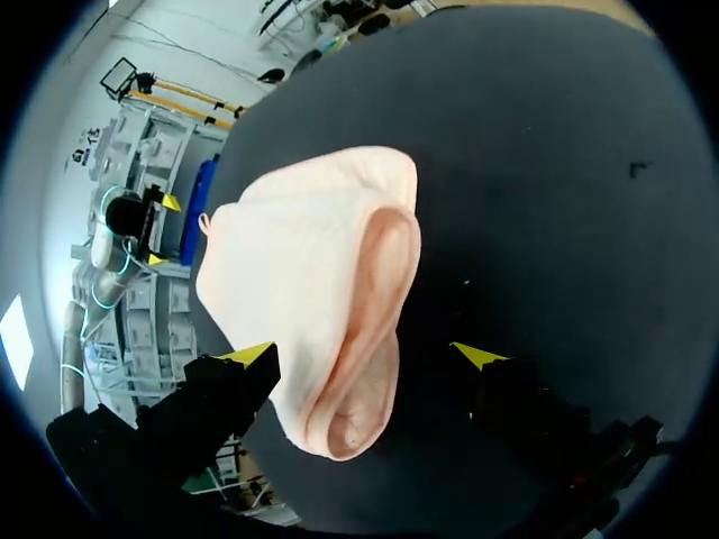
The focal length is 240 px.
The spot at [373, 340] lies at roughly 5 inches from the camera.
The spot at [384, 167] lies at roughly 6 inches from the camera.
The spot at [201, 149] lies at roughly 62 inches from the camera.
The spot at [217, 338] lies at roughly 15 inches from the camera.
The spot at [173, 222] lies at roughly 62 inches from the camera.
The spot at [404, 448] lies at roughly 5 inches from the camera.
